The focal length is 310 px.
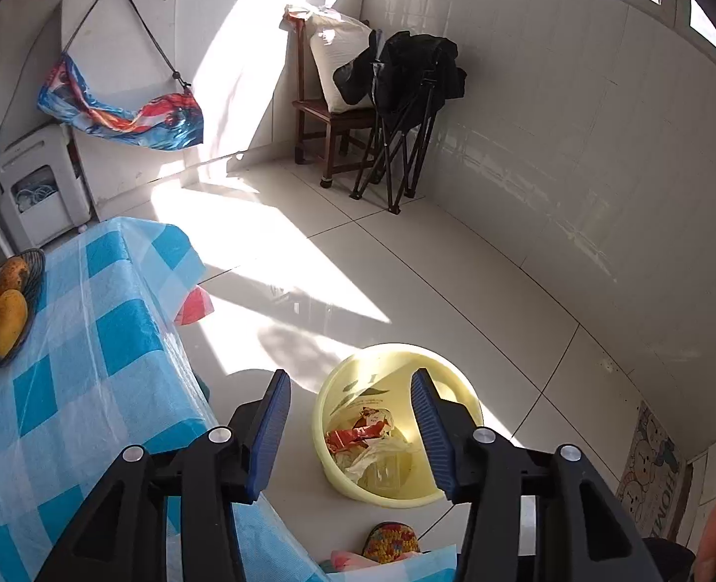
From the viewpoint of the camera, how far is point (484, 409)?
2.034ft

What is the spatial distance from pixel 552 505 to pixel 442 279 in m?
0.863

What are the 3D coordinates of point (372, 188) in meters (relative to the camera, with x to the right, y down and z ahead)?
(0.059, -0.412, 1.180)

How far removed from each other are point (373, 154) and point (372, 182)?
0.127 m

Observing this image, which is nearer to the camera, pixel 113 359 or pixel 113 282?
pixel 113 359

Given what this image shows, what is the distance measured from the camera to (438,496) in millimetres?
278

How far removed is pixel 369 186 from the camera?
3.905 feet

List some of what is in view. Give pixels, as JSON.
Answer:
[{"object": "yellow basin", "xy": [459, 399]}, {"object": "checked tablecloth", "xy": [77, 355]}]

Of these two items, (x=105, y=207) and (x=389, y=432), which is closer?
(x=389, y=432)

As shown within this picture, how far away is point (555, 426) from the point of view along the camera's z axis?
602 mm

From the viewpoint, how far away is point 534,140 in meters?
0.756

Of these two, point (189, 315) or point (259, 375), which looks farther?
point (259, 375)

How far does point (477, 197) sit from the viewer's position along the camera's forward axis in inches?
40.59

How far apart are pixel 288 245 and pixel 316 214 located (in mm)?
190

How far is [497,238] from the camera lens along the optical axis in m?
1.037

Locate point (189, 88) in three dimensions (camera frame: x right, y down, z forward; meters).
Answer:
(-0.556, -0.689, 0.741)

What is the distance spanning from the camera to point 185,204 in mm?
961

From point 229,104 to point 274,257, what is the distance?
65.7cm
